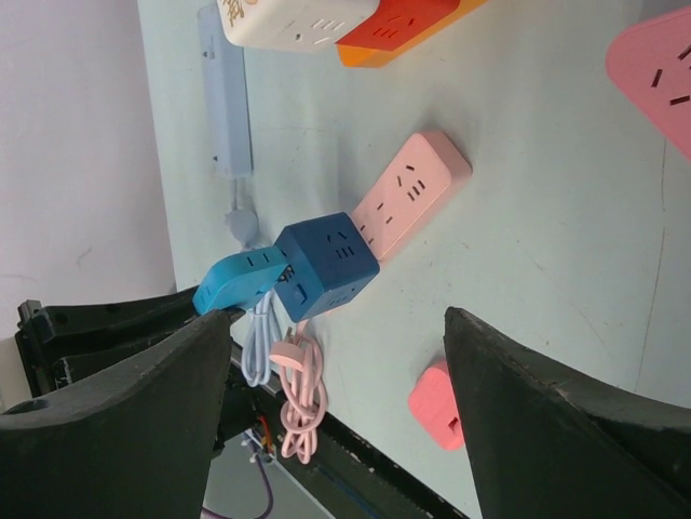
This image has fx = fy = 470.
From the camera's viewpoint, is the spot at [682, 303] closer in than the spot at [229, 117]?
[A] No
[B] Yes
B
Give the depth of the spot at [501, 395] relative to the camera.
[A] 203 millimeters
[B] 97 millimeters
B
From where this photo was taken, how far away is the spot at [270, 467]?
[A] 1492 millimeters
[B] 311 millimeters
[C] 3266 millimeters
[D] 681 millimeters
D
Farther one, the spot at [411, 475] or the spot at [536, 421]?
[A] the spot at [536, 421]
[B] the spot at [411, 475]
B
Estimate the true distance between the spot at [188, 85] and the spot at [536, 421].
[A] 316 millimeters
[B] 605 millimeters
B
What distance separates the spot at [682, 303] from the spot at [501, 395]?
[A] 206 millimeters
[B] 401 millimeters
A
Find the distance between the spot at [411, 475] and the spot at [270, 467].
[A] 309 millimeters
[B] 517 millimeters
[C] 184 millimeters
A
